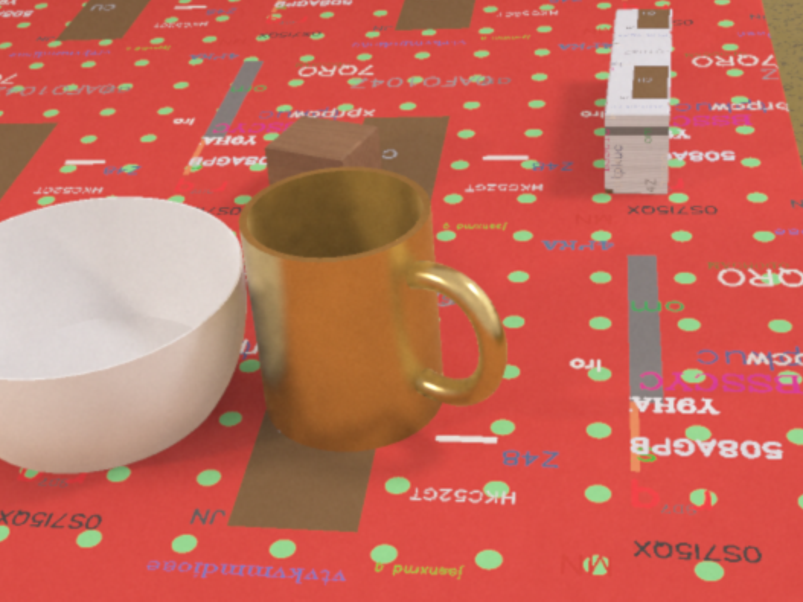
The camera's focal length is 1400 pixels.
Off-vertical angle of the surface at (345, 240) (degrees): 0
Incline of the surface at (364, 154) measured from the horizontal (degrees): 90
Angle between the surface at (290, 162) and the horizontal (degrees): 90
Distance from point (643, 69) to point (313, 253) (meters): 0.23
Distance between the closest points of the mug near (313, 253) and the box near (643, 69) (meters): 0.15
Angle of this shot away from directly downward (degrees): 57
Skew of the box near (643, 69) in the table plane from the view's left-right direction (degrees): 80
